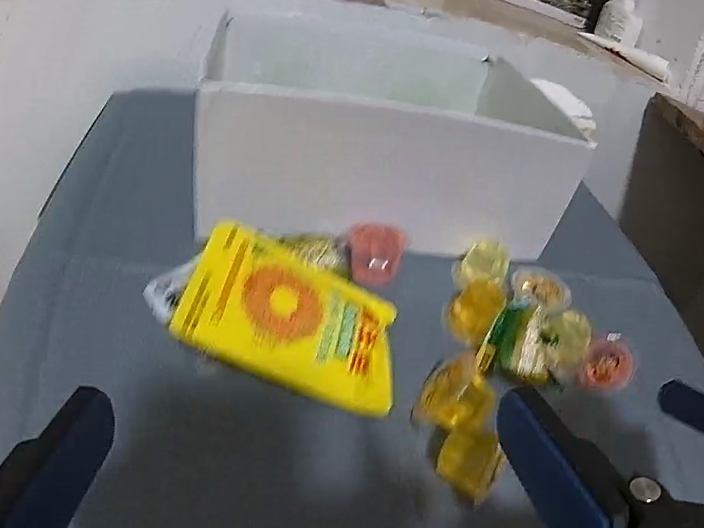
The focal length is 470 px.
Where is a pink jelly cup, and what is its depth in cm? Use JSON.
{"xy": [378, 248], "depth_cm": 32.1}
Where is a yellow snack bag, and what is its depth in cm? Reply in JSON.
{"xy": [285, 320], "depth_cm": 25.2}
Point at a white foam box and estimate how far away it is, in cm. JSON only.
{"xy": [323, 124], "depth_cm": 27.4}
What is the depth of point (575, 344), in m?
0.278
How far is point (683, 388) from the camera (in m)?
0.174
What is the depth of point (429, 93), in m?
0.472
